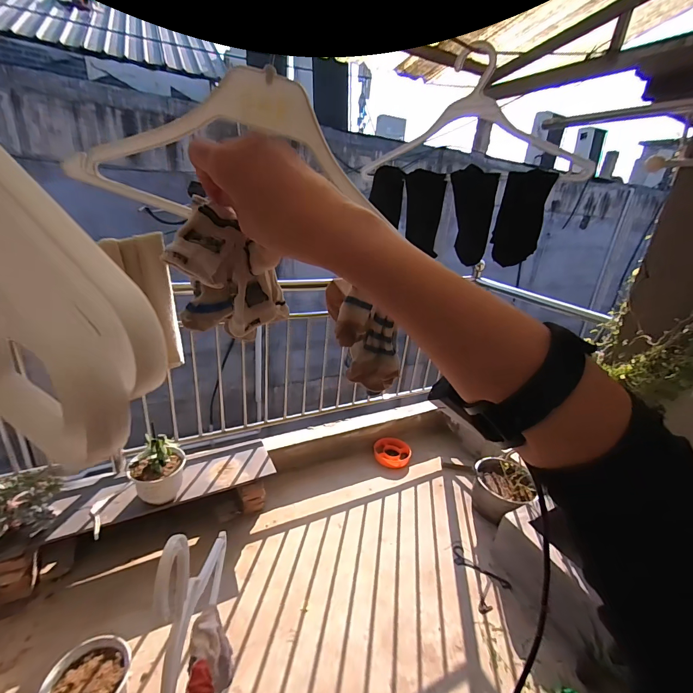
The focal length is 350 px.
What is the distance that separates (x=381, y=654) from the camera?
54.77 inches

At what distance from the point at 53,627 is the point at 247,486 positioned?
35.58 inches

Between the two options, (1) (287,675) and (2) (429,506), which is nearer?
(1) (287,675)

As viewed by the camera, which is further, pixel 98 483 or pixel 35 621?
pixel 98 483

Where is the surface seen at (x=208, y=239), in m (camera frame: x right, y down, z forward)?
(-0.116, -0.090, 0.296)

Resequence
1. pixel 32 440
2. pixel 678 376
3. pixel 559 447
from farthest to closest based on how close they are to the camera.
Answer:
1. pixel 32 440
2. pixel 678 376
3. pixel 559 447

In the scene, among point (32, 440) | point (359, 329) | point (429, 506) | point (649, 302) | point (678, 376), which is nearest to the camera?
point (359, 329)

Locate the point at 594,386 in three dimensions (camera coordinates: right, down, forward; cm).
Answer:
(13.6, 2.2, 19.3)

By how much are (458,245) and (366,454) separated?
2.01 m

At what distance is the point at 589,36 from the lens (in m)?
1.62

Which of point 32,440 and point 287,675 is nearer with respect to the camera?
point 287,675

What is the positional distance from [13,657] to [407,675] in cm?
148.7

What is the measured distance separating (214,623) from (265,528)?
5.375 feet

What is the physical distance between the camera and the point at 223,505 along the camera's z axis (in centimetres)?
194.5

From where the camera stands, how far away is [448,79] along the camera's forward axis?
2279mm

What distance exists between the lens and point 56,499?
166.1cm

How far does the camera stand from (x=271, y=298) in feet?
1.20

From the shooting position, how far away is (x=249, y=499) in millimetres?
1992

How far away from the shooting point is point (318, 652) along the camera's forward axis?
1.39m

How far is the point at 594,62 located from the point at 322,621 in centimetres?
279.9

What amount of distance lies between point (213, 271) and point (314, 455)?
213.1 centimetres

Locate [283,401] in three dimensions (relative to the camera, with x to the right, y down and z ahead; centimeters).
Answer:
(-39.3, 33.9, 218.7)

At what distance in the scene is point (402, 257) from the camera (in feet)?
0.72
